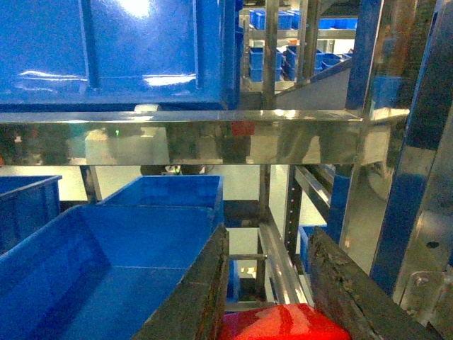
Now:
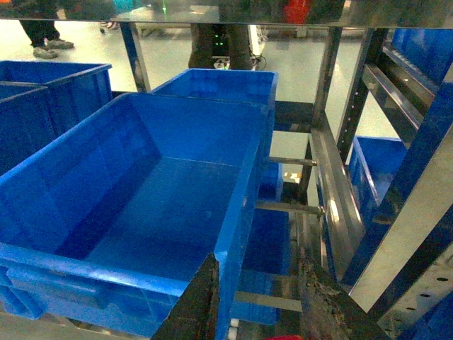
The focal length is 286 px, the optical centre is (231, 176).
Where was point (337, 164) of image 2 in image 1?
[285, 256]
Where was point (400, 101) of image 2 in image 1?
[325, 197]
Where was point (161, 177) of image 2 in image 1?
[110, 289]
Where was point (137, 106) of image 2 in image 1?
[87, 218]
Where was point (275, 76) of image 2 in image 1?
[221, 179]
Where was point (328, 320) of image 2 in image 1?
on the gripper
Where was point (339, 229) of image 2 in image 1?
hidden
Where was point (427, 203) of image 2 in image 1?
hidden
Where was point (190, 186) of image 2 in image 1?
[142, 296]
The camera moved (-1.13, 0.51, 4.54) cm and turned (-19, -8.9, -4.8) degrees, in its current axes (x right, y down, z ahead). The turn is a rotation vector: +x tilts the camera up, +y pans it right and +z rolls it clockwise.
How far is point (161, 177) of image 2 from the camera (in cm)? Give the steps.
Match in image 1: (110, 289)
Lens distortion: small
With the camera's turn undone = (110, 289) rotated by (19, 8.9, 4.8) degrees = (161, 178)
Shift in y = 178 − 177 = 1 px, too small to triangulate
Depth by eye ≈ 65.8 cm
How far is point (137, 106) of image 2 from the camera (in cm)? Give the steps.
Match in image 1: (87, 218)
Lens distortion: small
With the camera's turn undone = (87, 218) rotated by (19, 8.9, 4.8) degrees = (139, 113)
Shift in y = 113 − 106 = 7 px, too small to triangulate
Depth by eye ≈ 64.9 cm
